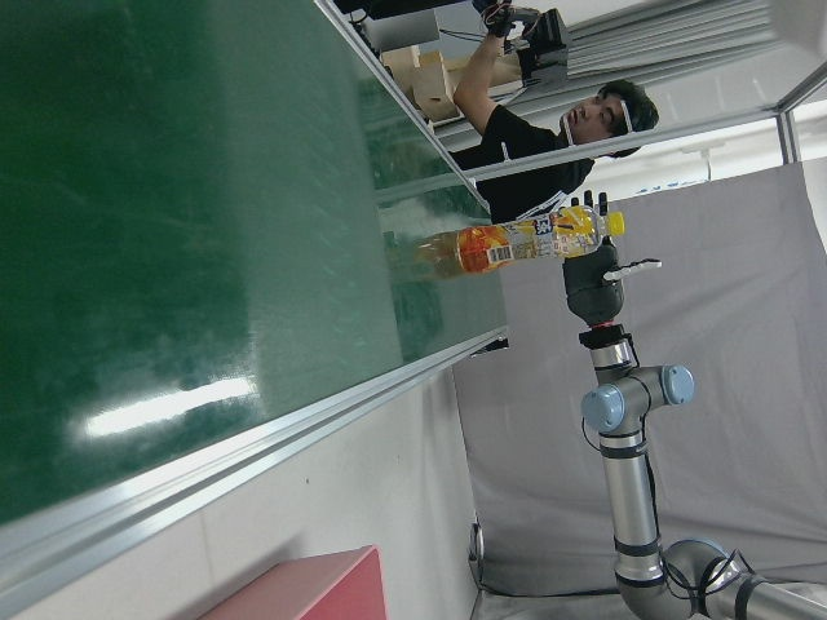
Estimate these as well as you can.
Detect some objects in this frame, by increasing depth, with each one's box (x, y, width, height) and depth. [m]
red box: [202, 546, 186, 74], 0.617 m
cardboard box: [414, 52, 46, 68], 1.795 m

